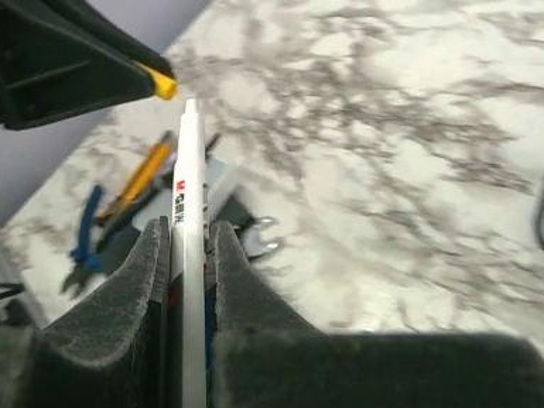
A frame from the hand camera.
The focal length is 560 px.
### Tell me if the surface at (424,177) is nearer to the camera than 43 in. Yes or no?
yes

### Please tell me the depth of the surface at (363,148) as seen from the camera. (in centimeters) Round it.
55 cm

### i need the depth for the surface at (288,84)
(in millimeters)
642 mm

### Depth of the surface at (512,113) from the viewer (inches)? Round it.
19 in

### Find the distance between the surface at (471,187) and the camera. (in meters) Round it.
0.47 m

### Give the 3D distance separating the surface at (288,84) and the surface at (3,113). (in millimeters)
408 mm

